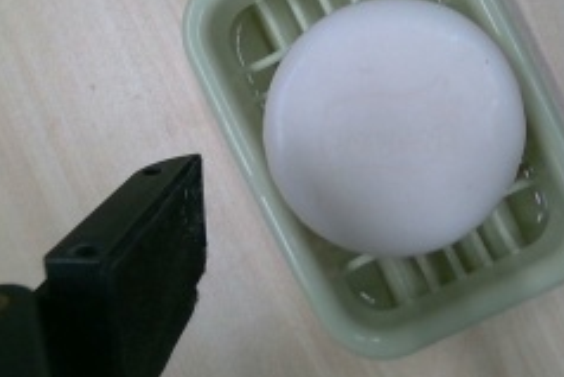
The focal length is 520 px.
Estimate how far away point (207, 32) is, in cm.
14.6
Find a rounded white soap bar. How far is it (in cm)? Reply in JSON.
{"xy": [394, 124], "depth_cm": 12.1}
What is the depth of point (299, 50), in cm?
12.5
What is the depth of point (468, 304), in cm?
14.3
